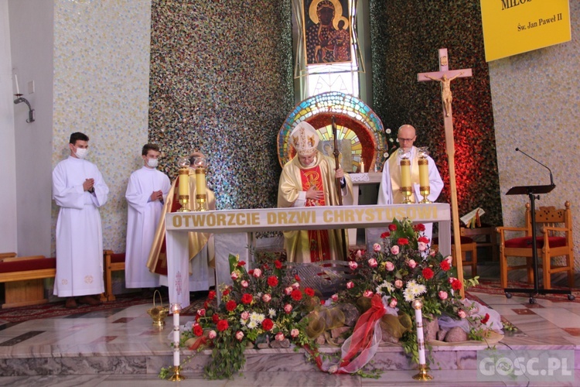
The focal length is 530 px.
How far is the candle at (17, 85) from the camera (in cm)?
704.5
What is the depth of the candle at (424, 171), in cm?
434.8
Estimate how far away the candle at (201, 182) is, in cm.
443.8
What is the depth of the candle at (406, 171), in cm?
437.5
